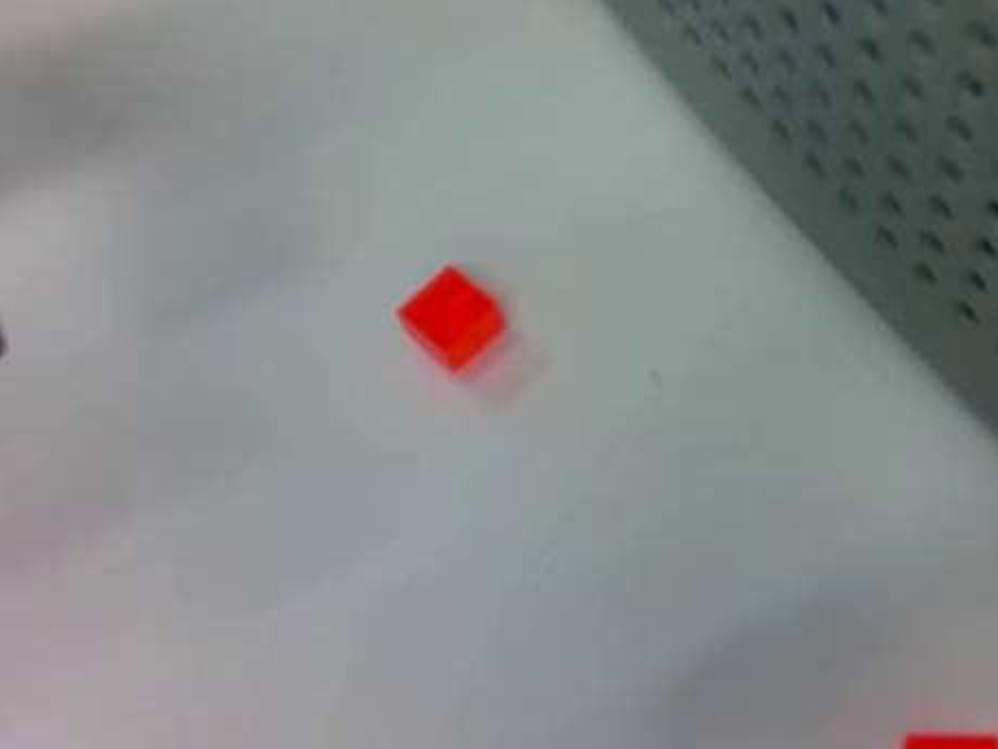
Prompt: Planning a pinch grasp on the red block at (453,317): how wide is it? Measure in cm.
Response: 1.8 cm

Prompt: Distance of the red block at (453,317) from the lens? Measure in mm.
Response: 274 mm

